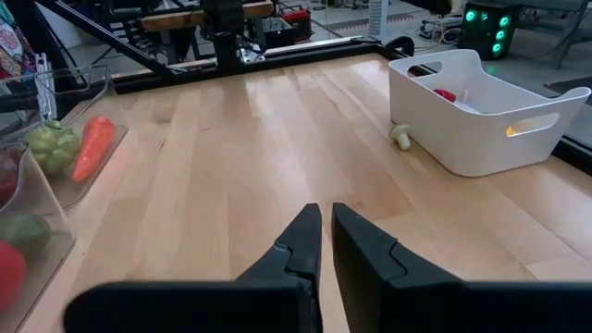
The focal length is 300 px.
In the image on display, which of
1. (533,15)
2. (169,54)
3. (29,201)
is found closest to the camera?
(29,201)

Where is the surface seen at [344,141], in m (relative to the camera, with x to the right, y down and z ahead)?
(0.067, -0.037, 0.419)

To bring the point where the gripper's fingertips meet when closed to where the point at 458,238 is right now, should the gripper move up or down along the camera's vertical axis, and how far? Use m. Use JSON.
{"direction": "down", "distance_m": 0.044}

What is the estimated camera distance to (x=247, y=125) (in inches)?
19.28

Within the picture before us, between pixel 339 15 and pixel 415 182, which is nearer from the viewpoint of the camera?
pixel 415 182

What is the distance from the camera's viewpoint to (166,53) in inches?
77.60

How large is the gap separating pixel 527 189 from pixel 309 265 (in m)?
0.341

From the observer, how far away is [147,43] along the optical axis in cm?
192.9

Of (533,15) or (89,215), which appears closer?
(89,215)

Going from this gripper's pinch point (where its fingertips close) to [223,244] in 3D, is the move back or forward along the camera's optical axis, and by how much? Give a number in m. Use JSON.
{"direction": "forward", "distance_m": 0.179}

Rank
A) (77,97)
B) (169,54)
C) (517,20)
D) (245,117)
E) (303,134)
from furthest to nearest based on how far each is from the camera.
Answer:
(517,20)
(169,54)
(77,97)
(245,117)
(303,134)

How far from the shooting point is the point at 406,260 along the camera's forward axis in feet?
0.214

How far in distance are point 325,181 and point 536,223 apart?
204mm

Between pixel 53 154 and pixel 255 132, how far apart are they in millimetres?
261

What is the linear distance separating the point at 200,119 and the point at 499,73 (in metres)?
3.140

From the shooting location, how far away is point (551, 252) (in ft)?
0.814

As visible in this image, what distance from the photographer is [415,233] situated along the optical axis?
0.909 ft

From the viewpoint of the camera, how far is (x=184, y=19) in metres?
1.793

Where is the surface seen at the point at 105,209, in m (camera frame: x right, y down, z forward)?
(-0.219, 0.048, 0.348)

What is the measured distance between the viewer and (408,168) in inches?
14.04

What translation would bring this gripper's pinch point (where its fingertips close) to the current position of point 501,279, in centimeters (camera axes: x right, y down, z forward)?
(15.0, 6.9, 12.4)

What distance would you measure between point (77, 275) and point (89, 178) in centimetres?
17.0

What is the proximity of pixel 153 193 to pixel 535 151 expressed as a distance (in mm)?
435

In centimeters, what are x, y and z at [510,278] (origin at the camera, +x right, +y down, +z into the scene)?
(16.6, 8.6, 23.3)

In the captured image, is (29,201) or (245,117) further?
(245,117)

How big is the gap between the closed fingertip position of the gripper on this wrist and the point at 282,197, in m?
0.228

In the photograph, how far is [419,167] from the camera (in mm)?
355
